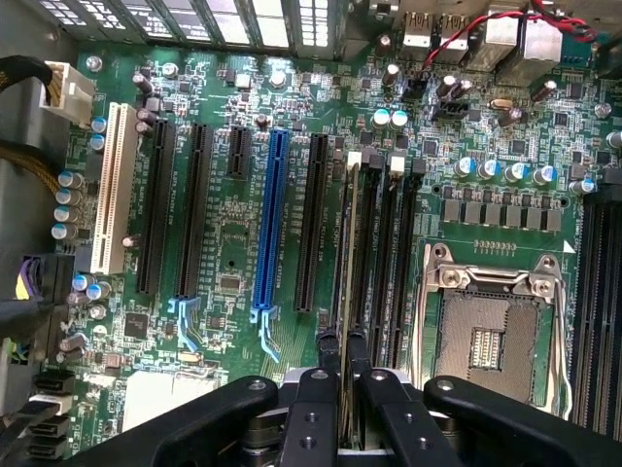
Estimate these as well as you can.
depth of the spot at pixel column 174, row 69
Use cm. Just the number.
20

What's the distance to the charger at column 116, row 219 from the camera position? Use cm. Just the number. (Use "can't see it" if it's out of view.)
can't see it

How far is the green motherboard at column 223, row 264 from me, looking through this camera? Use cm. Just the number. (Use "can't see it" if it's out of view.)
20

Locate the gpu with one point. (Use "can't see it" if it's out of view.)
can't see it

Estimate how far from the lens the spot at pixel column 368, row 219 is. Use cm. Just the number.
20

